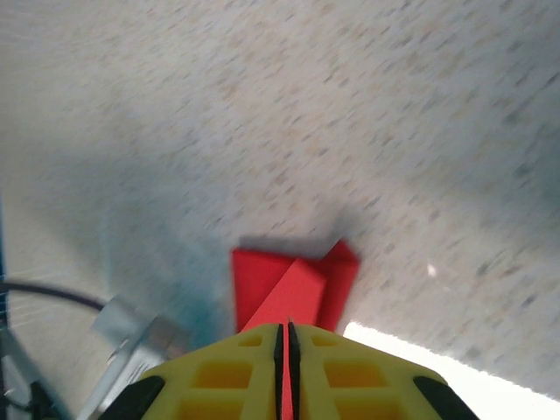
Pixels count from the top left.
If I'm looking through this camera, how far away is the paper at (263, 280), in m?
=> 0.18 metres
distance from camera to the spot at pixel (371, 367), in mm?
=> 69 millimetres
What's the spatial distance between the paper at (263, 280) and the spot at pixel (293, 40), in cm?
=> 12 centimetres
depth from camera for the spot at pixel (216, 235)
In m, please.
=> 0.21 metres
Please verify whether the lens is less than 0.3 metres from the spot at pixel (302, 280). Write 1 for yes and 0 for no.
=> 1
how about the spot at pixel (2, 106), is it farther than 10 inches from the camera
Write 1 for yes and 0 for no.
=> 1
